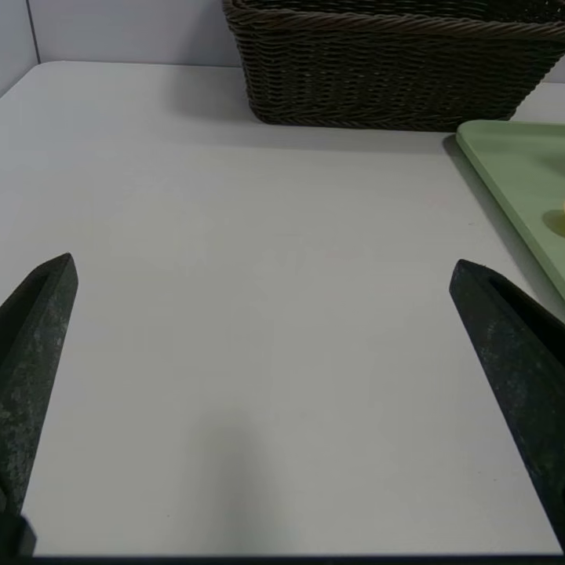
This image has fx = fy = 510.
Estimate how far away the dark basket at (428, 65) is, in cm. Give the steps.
Actual size ≈ 24.8 cm
Edge pixels: (243, 65), (552, 65)
Apparent size = 552 - 243 = 309 px
Distance from the camera = focal length · actual size / apparent size = 510 · 24.8 / 309 = 40.9 cm
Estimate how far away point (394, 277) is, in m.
0.295
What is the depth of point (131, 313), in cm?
26.7
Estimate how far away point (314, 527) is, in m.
0.184
